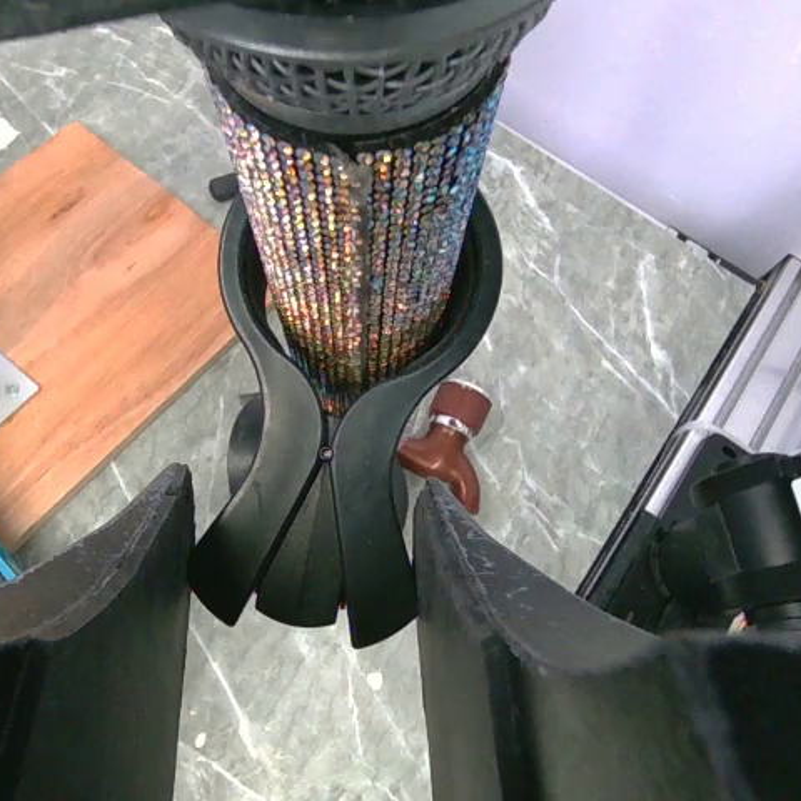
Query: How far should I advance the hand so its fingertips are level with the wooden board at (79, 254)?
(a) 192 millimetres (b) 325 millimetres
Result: b
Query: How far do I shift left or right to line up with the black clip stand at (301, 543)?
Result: Left by 2 millimetres.
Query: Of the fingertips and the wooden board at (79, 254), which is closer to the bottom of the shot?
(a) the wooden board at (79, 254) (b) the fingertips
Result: b
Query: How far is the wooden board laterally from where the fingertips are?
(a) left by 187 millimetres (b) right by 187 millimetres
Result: a
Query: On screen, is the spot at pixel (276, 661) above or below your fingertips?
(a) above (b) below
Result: b
